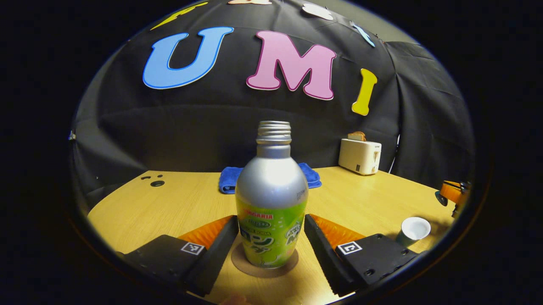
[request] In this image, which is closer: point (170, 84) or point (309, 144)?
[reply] Point (170, 84) is closer to the camera.
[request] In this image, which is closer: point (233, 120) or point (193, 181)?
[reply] Point (193, 181) is closer to the camera.
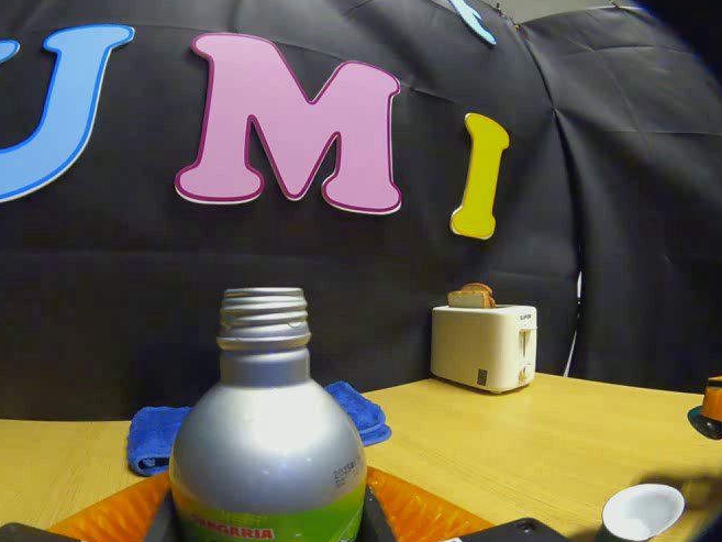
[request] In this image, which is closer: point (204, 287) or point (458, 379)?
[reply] Point (204, 287) is closer to the camera.
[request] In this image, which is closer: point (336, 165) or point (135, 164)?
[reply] Point (135, 164) is closer to the camera.
